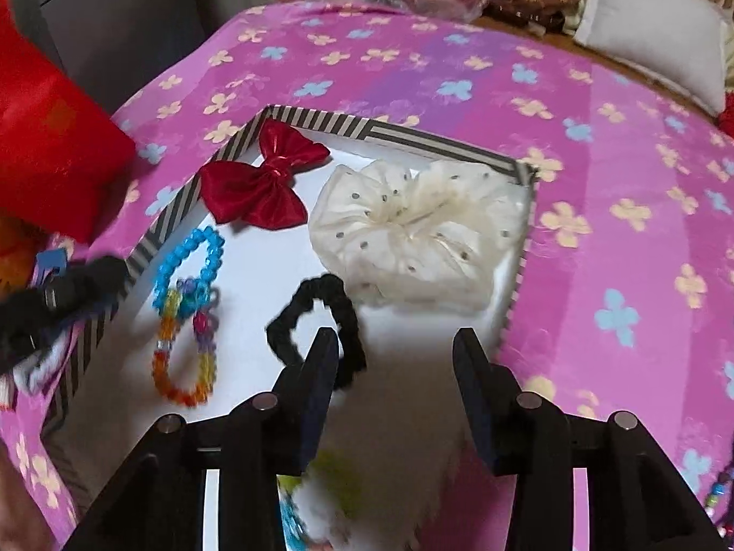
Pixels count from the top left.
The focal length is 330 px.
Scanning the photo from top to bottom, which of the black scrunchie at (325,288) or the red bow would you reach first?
The red bow.
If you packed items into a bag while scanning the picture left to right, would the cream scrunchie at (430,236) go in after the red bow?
Yes.
